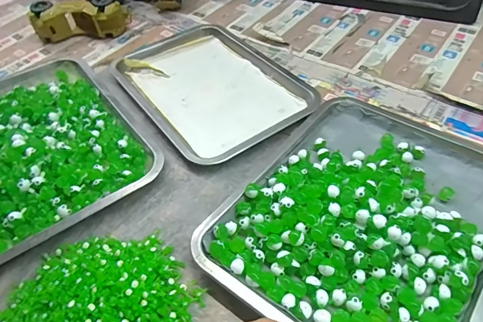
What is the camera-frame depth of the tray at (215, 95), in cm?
58.2
